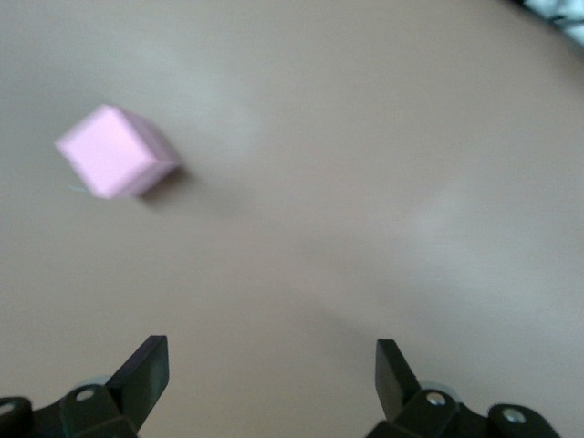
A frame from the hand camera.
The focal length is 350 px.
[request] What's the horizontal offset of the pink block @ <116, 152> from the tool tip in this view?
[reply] 146 mm to the left
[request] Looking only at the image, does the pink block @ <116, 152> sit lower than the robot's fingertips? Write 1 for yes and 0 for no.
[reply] 0
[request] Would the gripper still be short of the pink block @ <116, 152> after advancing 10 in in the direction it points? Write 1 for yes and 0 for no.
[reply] 0
